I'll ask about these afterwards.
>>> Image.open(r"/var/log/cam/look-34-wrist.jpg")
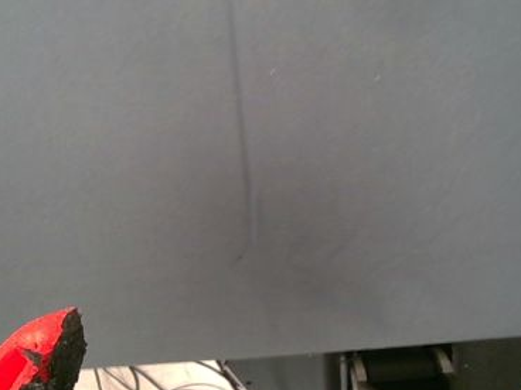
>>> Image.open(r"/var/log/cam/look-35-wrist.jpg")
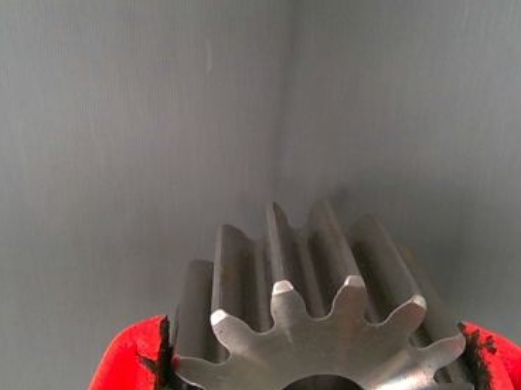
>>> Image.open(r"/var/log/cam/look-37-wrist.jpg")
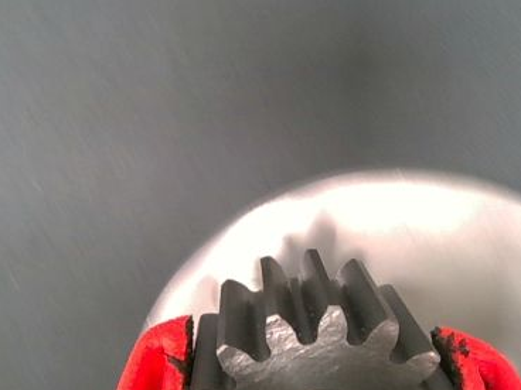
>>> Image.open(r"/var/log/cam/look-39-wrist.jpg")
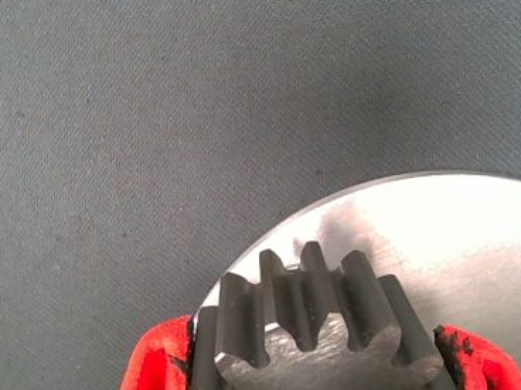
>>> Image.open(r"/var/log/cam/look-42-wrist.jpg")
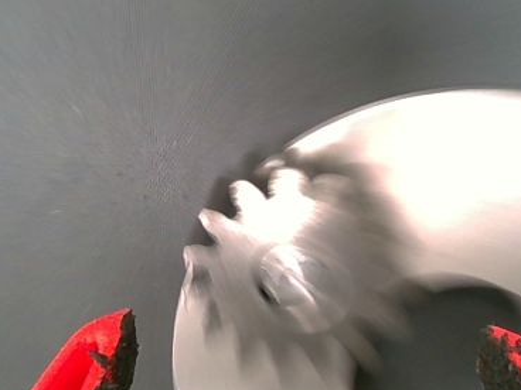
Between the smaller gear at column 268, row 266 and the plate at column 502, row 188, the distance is 6 centimetres.
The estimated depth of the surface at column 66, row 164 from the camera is 14 centimetres.
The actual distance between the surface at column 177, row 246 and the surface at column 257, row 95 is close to 4 centimetres.
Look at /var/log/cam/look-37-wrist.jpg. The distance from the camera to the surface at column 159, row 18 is 13 centimetres.
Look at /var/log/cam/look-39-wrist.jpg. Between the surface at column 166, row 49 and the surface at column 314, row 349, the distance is 8 centimetres.
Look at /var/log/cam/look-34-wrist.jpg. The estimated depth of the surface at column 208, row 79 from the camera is 29 centimetres.
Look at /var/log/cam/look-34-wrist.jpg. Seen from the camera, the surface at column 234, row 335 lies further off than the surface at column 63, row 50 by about 5 centimetres.
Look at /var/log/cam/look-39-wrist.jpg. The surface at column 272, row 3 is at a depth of 13 centimetres.
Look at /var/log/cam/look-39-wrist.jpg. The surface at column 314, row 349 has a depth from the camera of 8 centimetres.
